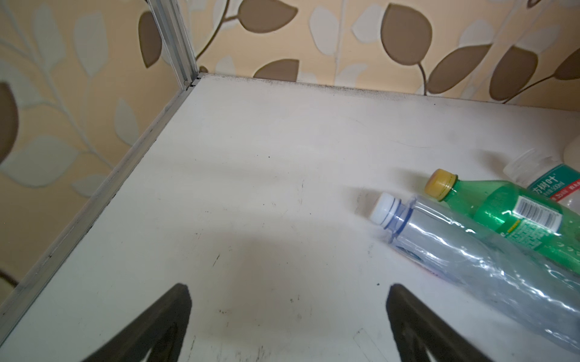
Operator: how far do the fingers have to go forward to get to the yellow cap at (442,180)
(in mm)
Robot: 130
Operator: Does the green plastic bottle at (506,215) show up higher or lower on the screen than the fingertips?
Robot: Higher
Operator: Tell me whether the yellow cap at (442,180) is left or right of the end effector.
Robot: right
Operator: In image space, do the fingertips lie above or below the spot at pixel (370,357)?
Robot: Above
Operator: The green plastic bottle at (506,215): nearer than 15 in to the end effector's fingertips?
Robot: Yes
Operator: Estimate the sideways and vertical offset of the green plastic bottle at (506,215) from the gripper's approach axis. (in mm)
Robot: right 200, down 21
